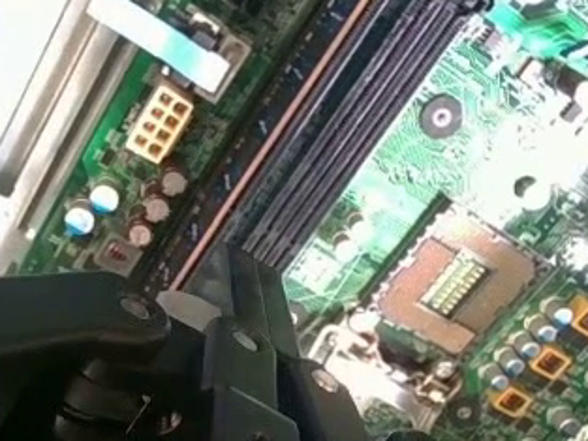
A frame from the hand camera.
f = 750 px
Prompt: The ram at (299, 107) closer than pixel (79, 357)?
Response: no

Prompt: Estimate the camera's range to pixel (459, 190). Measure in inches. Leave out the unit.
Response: 8.9

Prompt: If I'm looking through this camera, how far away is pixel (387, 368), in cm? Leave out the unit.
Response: 24.2

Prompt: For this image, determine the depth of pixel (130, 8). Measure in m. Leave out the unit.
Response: 0.177

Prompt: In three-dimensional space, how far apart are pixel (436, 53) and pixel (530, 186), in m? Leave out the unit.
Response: 0.053

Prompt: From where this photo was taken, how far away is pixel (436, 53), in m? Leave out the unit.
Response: 0.203

